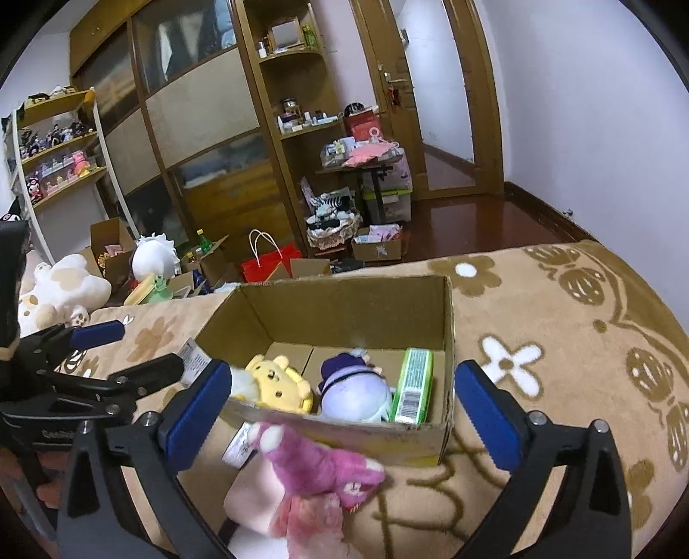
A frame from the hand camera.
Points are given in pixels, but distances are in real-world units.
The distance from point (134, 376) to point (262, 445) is 88 mm.
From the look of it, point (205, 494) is 194 mm from the camera.
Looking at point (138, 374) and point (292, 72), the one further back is point (292, 72).
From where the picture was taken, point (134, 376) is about 101 mm away.
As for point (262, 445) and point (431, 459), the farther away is point (431, 459).
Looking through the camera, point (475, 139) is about 1561 mm away.
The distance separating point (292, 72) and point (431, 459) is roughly 1640 mm.
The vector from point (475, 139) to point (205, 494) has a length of 2193 mm.
